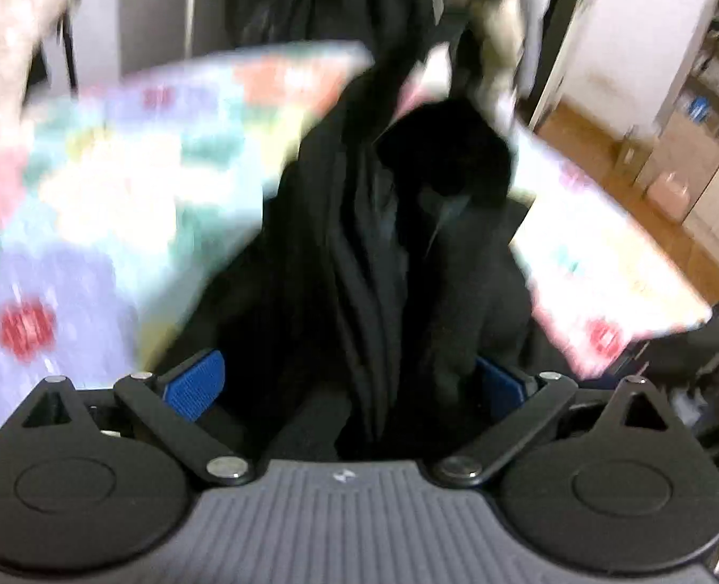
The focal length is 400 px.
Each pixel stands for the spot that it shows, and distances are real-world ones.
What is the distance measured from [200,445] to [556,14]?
8.336 feet

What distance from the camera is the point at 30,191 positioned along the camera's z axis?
248 mm

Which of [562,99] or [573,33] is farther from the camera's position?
[562,99]

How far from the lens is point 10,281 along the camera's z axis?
195 millimetres

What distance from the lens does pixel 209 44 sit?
65.4cm

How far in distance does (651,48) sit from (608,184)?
1130 millimetres

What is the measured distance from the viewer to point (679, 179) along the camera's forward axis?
184.6 centimetres

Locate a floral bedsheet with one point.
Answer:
(71, 229)

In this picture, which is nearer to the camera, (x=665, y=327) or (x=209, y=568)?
(x=209, y=568)

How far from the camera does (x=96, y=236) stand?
0.236m

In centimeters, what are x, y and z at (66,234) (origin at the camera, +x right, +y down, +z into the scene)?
(-21.2, -3.9, 23.1)

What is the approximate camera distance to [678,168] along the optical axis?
1825 mm

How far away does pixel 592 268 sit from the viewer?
36.7 centimetres

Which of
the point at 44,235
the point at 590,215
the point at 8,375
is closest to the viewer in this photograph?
the point at 8,375

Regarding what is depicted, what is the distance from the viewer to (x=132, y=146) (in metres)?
0.310

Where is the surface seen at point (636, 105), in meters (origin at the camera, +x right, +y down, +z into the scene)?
(1.968, -1.263, 2.068)

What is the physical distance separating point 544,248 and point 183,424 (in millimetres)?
375

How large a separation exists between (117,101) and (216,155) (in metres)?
0.183

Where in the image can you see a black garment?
[380,261]
